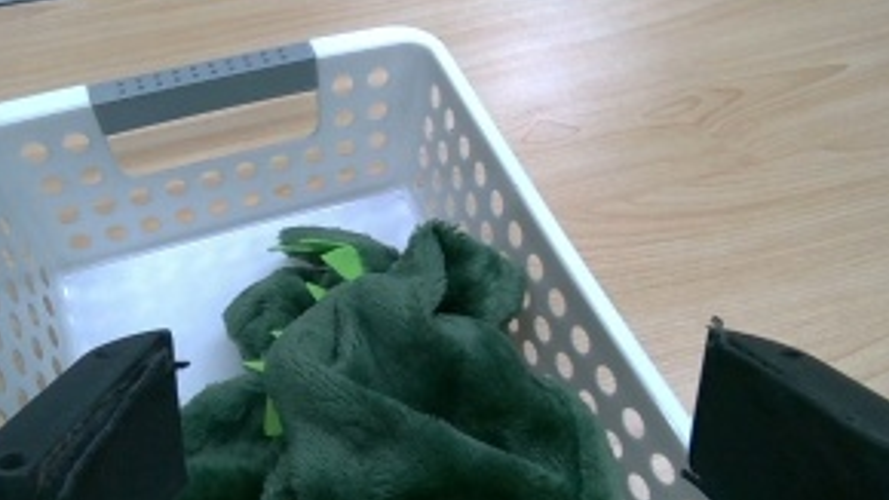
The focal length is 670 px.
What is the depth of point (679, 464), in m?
0.168
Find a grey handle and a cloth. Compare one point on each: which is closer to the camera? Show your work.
Grey handle: pixel (200, 87), depth ≈ 23.0 cm
Cloth: pixel (409, 480), depth ≈ 15.0 cm
Compare the depths: 15.0 < 23.0
Answer: cloth
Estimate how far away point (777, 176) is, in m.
0.318
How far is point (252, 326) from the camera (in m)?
0.229
